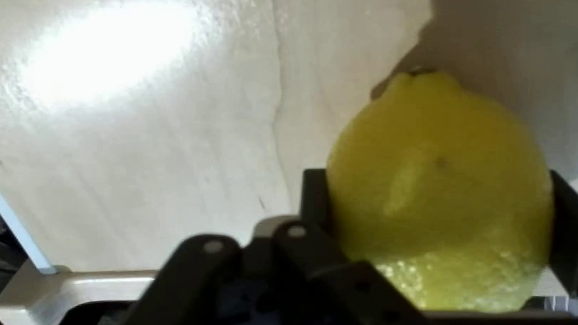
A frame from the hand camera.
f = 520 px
depth reading for the spot at pixel (439, 54) = 6.0 in
the bright yellow lemon at (439, 156) depth (from camera) = 5.1 in
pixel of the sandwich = no sandwich visible
range the spot at pixel (562, 134) to the spot at pixel (4, 269) = 63.7 in
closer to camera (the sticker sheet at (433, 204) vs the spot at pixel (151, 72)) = not found
